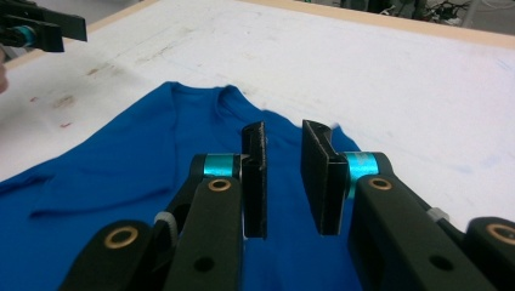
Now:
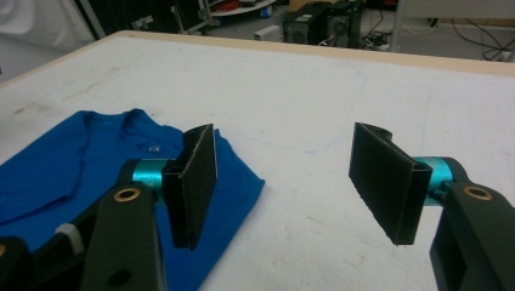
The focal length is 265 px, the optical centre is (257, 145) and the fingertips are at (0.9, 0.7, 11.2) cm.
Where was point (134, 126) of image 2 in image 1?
[226, 106]
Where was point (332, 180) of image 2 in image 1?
[498, 209]
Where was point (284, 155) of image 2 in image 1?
[427, 169]
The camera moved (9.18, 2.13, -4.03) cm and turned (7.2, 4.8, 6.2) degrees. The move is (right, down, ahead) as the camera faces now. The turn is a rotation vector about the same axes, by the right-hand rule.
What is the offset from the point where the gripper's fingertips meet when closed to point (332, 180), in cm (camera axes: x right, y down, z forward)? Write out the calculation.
Same point in image 1: (498, 209)
Lens distortion: small
Without the rotation = (498, 209) rotated by (-7.2, -4.8, -6.2) degrees = (474, 215)
Disparity in x = 474 - 332 = 142 px
Pixels from centre = 474 - 257 = 217 px
Depth = (focal length · move right - pixels from centre · move ahead) / disparity = (265 · 9.18 - 217 · (-4.03)) / 142 = (2432.7 - (-874.51)) / 142 = 3307.21 / 142 = 23.3 cm
Right of the camera = (x - centre x) · depth / focal length = (332 - 257) · 23.3 / 265 = 6.6 cm
Down from the camera = (y - centre y) · depth / focal length = (180 - 145) · 23.3 / 265 = 3.1 cm
Offset = (right, down, depth) - fingertips = (6.6, 3.1, 23.3) - (0.9, 0.7, 11.2) = (5.7, 2.4, 12.1) cm
Between the fingers? no
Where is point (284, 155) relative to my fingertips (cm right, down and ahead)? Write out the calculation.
Same point in image 1: (427, 169)
Lens distortion: small
Without the rotation = (427, 169) rotated by (-7.2, -4.8, -6.2) degrees = (403, 184)
Disparity in x = 403 - 284 = 119 px
Pixels from centre = 403 - 257 = 146 px
Depth = (focal length · move right - pixels from centre · move ahead) / disparity = (265 · 9.18 - 146 · (-4.03)) / 119 = (2432.7 - (-588.38)) / 119 = 3021.08 / 119 = 25.4 cm
Right of the camera = (x - centre x) · depth / focal length = (284 - 257) · 25.4 / 265 = 2.6 cm
Down from the camera = (y - centre y) · depth / focal length = (155 - 145) · 25.4 / 265 = 1.0 cm
Offset = (right, down, depth) - fingertips = (2.6, 1.0, 25.4) - (0.9, 0.7, 11.2) = (1.7, 0.3, 14.2) cm
Between the fingers? no
